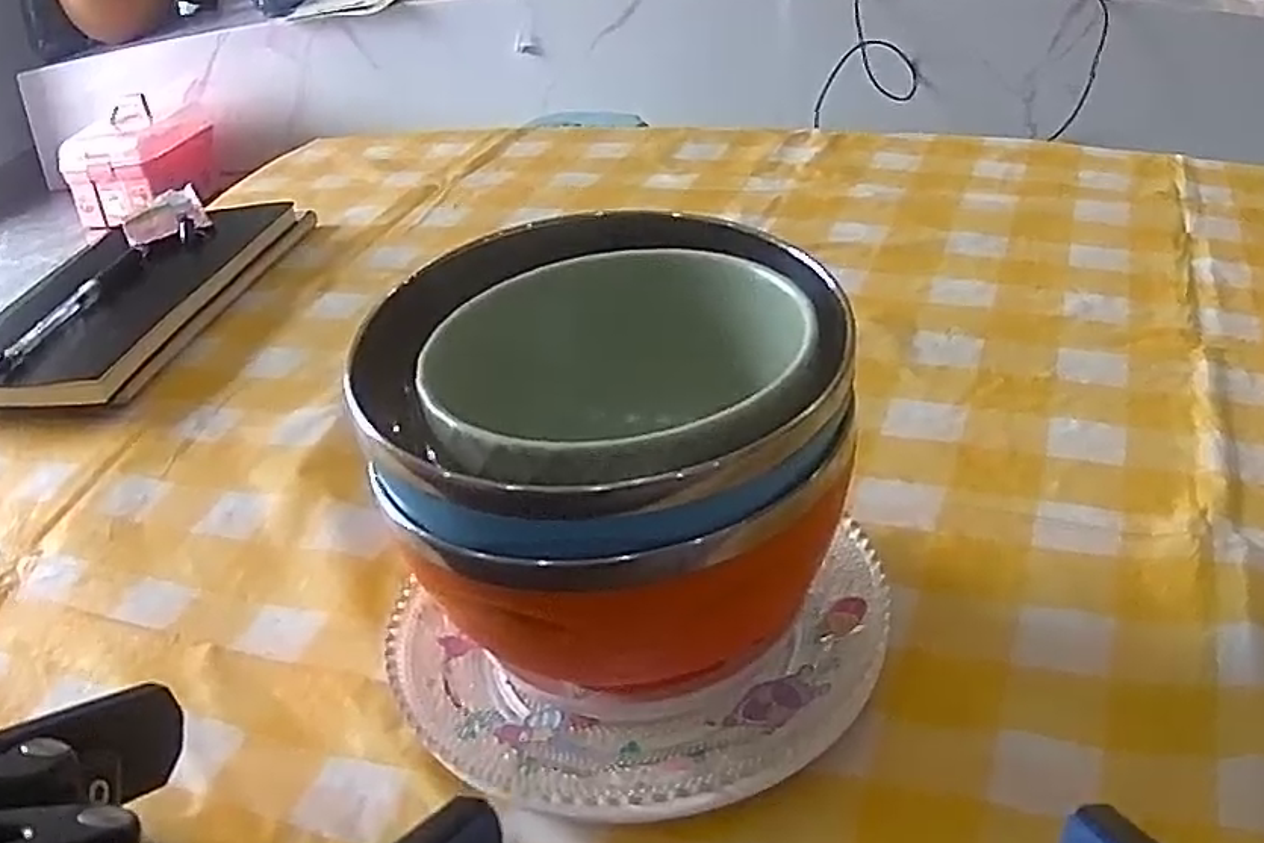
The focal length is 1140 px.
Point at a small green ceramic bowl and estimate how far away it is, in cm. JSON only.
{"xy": [630, 360], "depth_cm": 28.9}
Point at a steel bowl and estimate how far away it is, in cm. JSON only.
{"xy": [386, 409], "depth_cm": 24.9}
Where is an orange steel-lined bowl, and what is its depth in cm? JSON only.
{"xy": [671, 633], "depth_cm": 25.9}
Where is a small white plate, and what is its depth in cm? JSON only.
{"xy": [588, 757], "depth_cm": 29.1}
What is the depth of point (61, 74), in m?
1.87
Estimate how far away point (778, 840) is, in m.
0.28
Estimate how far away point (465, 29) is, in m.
1.67
